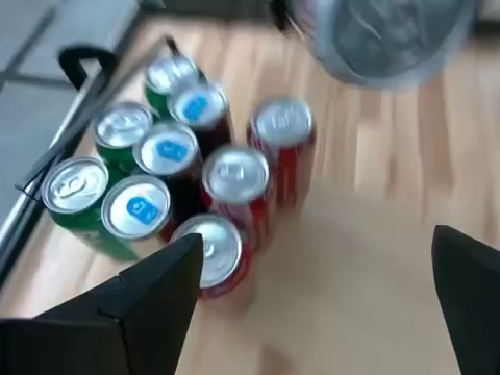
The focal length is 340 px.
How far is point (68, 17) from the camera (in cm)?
209.0
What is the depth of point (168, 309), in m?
0.08
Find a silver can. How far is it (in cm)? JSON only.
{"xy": [135, 213], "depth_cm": 24.9}
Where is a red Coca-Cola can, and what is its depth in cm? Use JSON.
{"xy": [238, 188], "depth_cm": 26.7}
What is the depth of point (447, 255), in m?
0.09
